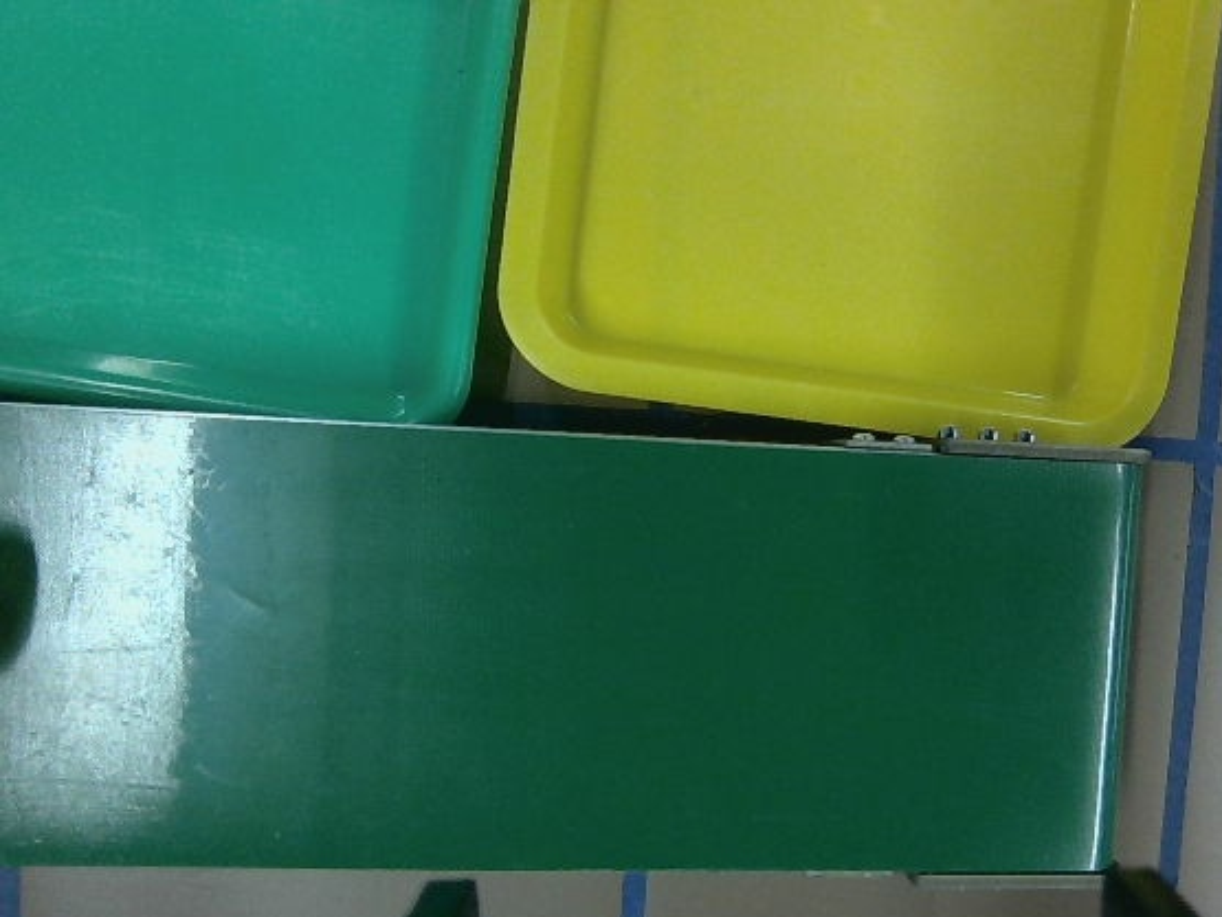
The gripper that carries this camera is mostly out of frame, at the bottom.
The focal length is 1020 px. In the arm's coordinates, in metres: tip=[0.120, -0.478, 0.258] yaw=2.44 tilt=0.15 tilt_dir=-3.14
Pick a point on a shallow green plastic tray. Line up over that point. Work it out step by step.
Shallow green plastic tray: at (247, 185)
Going straight down, the gripper lands at: (680, 692)
Offset right in the image: about -0.155 m
Offset up in the image: about 0.190 m
Image right, in the arm's axes = (cos(yaw), sin(yaw)) = (cos(2.44), sin(2.44)) = (-0.764, 0.645)
Image up, in the arm's axes = (-sin(yaw), cos(yaw)) = (-0.645, -0.764)
Move = offset right * image right + offset up * image up = -0.155 * (-0.764, 0.645) + 0.190 * (-0.645, -0.764) = (-0.004, -0.245) m
Goal = tip + move = (0.120, -0.478) + (-0.004, -0.245) = (0.116, -0.723) m
Length of the move = sqrt((-0.004)^2 + (-0.245)^2) = 0.245 m
Lined up already (within 0.02 m)? 0.245 >= 0.02, so no
